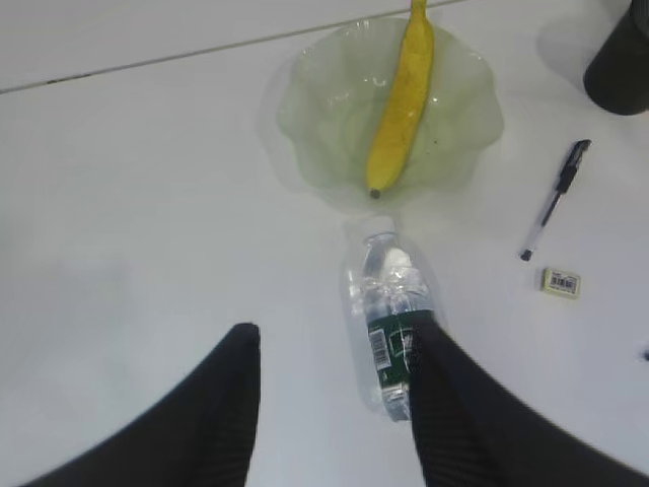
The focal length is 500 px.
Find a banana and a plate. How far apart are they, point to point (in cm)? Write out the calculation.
Banana: at (399, 101), depth ≈ 51.2 cm
Plate: at (304, 112), depth ≈ 52.3 cm
Gap in the image plane ≈ 9.7 cm
Depth gap = 52.3 − 51.2 = 1.1 cm
Straight-line distance = √(gap in the image plane² + depth gap²) = √(9.7² + 1.1²) = 9.8 cm
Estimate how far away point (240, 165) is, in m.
0.53
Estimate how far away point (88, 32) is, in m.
0.60
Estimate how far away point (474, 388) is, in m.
0.09
